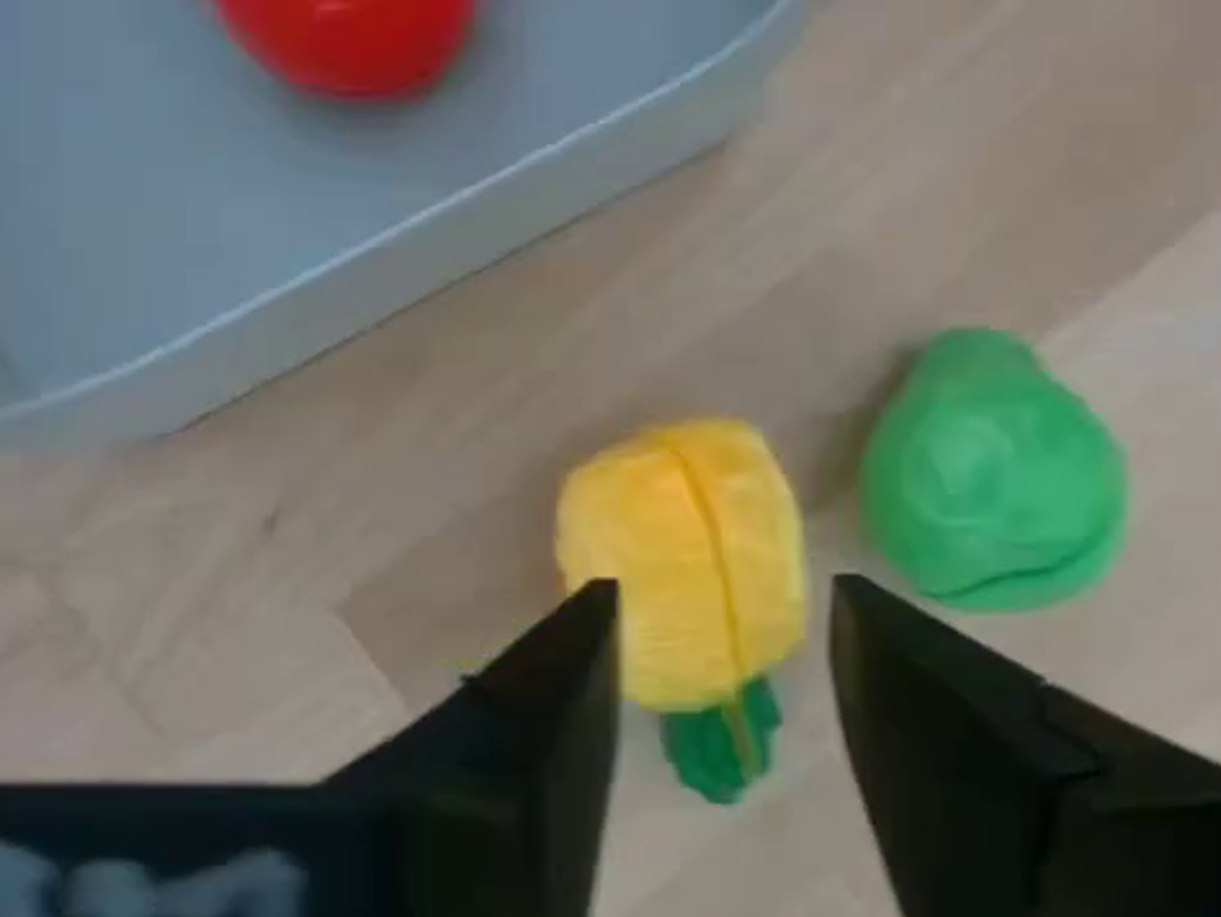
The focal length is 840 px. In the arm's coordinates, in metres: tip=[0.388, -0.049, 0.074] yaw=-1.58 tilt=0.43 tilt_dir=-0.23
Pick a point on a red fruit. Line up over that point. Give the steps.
Red fruit: pixel (343, 47)
Spot straight below the gripper: (668, 582)
Offset right in the picture ~ -0.065 m
Offset up in the picture ~ 0.105 m
Picture right, in the arm's axes = (cos(yaw), sin(yaw)) = (cos(-1.58), sin(-1.58)) = (-0.009, -1.000)
Picture up, in the arm's axes = (-sin(yaw), cos(yaw)) = (1.000, -0.009)
Move = offset right * picture right + offset up * picture up = -0.065 * (-0.009, -1.000) + 0.105 * (1.000, -0.009) = (0.106, 0.064) m
New position = tip + move = (0.388, -0.049) + (0.106, 0.064) = (0.494, 0.015) m
Length of the move = sqrt(0.106**2 + 0.064**2) = 0.124 m
Lined up already (within 0.02 m)? 0.124 >= 0.02, so no
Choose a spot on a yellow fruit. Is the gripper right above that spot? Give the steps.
Yellow fruit: pixel (676, 503)
Spot straight below the gripper: (668, 582)
Offset right in the picture ~ 0.001 m
Offset up in the picture ~ 0.016 m
Picture right, in the arm's axes = (cos(yaw), sin(yaw)) = (cos(-1.58), sin(-1.58)) = (-0.009, -1.000)
Picture up, in the arm's axes = (-sin(yaw), cos(yaw)) = (1.000, -0.009)
Move = offset right * picture right + offset up * picture up = 0.001 * (-0.009, -1.000) + 0.016 * (1.000, -0.009) = (0.016, -0.001) m
New position = tip + move = (0.388, -0.049) + (0.016, -0.001) = (0.404, -0.050) m
Length of the move = sqrt(0.016**2 + (-0.001)**2) = 0.016 m
Lined up (within 0.02 m)? 0.016 < 0.02, so yes
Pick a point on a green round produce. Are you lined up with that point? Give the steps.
Green round produce: pixel (995, 459)
Spot straight below the gripper: (668, 582)
Offset right in the picture ~ 0.063 m
Offset up in the picture ~ 0.025 m
Picture right, in the arm's axes = (cos(yaw), sin(yaw)) = (cos(-1.58), sin(-1.58)) = (-0.009, -1.000)
Picture up, in the arm's axes = (-sin(yaw), cos(yaw)) = (1.000, -0.009)
Move = offset right * picture right + offset up * picture up = 0.063 * (-0.009, -1.000) + 0.025 * (1.000, -0.009) = (0.024, -0.063) m
New position = tip + move = (0.388, -0.049) + (0.024, -0.063) = (0.412, -0.112) m
Length of the move = sqrt(0.024**2 + (-0.063)**2) = 0.067 m
Lined up (within 0.02 m)? 0.067 >= 0.02, so no
